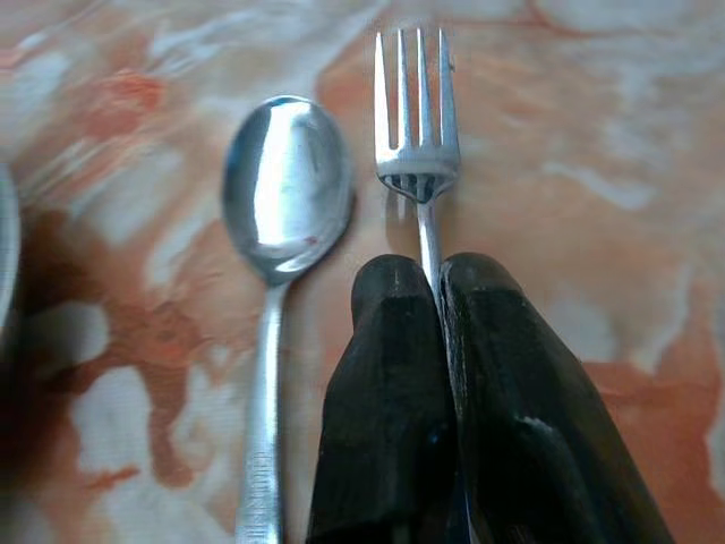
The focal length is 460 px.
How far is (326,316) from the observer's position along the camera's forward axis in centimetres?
13.1

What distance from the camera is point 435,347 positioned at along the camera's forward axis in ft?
0.227

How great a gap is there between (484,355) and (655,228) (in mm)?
96

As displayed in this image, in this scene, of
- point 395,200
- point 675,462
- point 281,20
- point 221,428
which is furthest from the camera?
point 281,20

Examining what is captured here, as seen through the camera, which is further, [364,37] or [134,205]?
[364,37]

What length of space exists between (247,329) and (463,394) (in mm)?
82

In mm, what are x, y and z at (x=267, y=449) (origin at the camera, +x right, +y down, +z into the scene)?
(-22, 44, 110)

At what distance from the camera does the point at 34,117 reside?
0.203m

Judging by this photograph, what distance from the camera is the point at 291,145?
0.138 meters

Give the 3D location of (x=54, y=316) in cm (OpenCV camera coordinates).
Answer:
(-9.9, 1.6, 14.7)

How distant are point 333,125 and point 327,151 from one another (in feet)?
0.046

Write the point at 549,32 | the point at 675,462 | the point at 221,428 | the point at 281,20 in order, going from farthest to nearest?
1. the point at 281,20
2. the point at 549,32
3. the point at 221,428
4. the point at 675,462

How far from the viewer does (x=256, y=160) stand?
139mm

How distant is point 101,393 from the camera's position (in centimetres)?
13.2

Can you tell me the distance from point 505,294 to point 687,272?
0.077 m

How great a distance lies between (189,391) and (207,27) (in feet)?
0.579

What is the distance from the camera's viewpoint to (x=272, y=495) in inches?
4.14

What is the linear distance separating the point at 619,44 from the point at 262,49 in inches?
5.73

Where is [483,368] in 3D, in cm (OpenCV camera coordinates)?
(1.7, 1.4, 6.3)

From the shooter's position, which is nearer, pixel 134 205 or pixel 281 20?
pixel 134 205

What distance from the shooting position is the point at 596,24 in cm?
17.6

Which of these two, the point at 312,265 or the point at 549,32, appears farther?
the point at 549,32

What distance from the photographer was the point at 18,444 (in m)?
0.128
